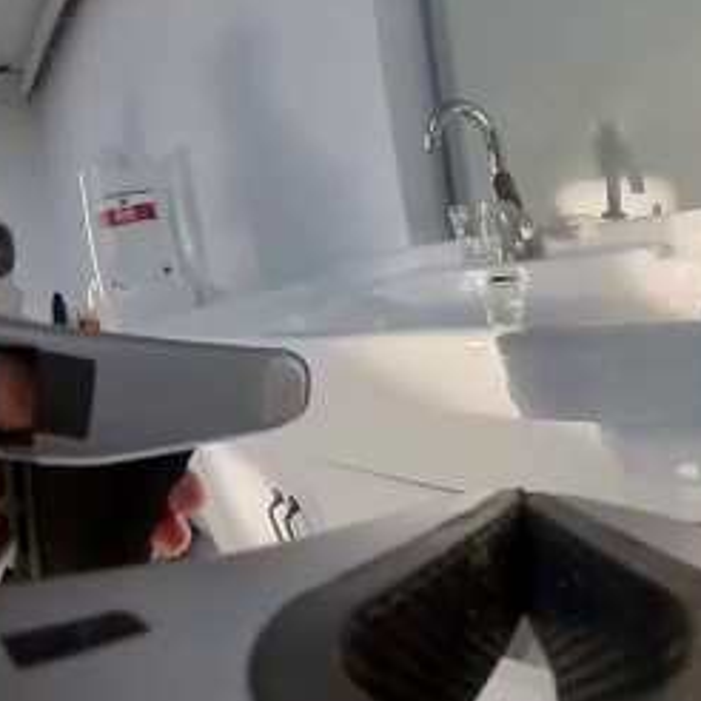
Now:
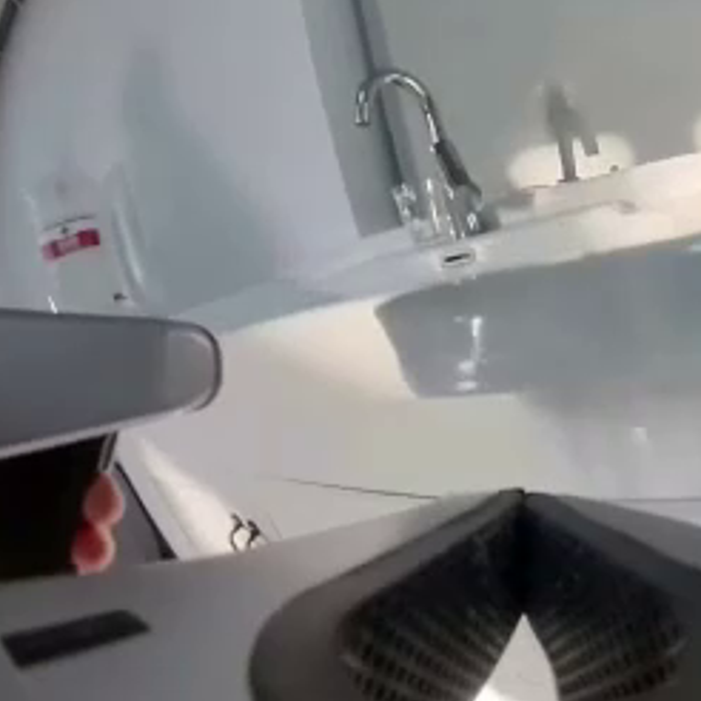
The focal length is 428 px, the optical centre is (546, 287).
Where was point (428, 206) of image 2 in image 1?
[480, 225]
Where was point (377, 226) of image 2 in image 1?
[429, 236]
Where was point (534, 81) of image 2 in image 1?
[590, 114]
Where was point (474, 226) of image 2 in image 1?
[521, 251]
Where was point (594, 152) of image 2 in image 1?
[639, 190]
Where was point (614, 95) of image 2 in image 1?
[663, 138]
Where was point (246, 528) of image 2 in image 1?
[286, 504]
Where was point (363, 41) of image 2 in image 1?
[431, 58]
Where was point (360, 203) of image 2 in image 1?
[414, 211]
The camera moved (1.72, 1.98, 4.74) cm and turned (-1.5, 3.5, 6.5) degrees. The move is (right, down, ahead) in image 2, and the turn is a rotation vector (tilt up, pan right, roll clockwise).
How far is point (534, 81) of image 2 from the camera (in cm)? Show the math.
In image 1: (590, 114)
Lens distortion: too large to triangulate
Depth ≈ 70.9 cm
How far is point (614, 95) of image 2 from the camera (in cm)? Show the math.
In image 1: (663, 138)
Lens distortion: too large to triangulate
Depth ≈ 68.3 cm
